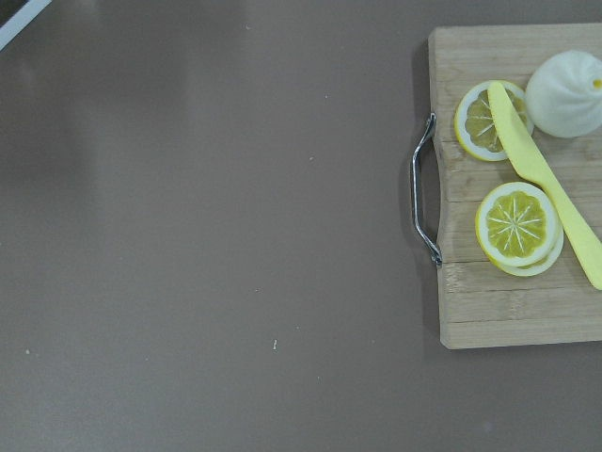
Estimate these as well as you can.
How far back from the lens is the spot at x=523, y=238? 308 mm
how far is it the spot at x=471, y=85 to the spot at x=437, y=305 167 mm
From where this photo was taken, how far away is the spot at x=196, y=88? 332 mm
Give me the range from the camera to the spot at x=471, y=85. 323 mm
